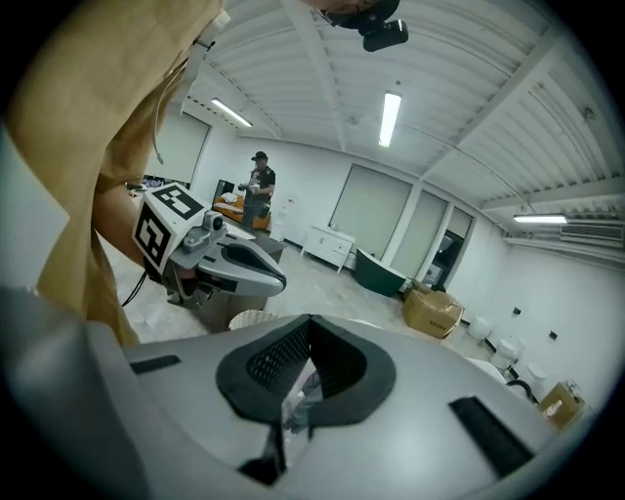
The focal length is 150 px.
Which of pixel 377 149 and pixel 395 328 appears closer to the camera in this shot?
pixel 395 328

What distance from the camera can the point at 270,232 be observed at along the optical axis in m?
3.908

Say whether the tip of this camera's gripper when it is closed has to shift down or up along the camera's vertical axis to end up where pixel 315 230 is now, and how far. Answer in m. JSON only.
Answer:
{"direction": "up", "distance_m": 0.374}

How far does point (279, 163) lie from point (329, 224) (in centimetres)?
229.4

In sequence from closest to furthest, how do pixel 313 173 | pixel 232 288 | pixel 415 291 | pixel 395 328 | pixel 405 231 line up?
pixel 232 288 → pixel 395 328 → pixel 415 291 → pixel 405 231 → pixel 313 173

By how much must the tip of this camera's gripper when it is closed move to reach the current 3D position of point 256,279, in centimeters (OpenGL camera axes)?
(-6.0, 1.1, -6.3)

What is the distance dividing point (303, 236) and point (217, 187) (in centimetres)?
355.9

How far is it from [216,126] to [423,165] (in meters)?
5.825

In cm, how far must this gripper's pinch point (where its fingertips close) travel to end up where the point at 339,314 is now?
189.3

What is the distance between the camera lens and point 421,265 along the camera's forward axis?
10.335ft

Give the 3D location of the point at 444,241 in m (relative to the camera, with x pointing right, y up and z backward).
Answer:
(3.406, 0.093, -3.022)

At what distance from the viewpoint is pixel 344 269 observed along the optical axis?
3662 millimetres

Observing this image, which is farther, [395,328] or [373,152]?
[373,152]

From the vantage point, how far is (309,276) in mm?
2521

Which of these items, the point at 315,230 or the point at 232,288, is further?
the point at 315,230

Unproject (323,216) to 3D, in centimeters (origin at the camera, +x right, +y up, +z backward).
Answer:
(30.8, 74.7, -373.4)

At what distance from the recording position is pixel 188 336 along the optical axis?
77.1 centimetres

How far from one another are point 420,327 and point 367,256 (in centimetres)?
161.9

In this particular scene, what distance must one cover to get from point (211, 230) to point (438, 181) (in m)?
4.011

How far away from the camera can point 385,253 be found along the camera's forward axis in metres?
3.369

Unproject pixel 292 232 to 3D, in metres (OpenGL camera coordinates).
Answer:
(-0.528, 0.342, -4.012)

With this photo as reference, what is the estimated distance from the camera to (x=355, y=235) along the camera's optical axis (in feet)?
11.808

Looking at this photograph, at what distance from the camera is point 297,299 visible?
178.4 cm

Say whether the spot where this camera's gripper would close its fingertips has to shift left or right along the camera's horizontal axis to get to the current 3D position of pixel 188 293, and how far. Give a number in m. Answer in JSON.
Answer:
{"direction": "left", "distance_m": 0.164}

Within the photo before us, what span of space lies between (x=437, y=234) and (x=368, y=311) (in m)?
2.600

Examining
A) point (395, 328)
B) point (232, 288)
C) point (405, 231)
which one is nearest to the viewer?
point (232, 288)

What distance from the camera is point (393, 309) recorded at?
7.869ft
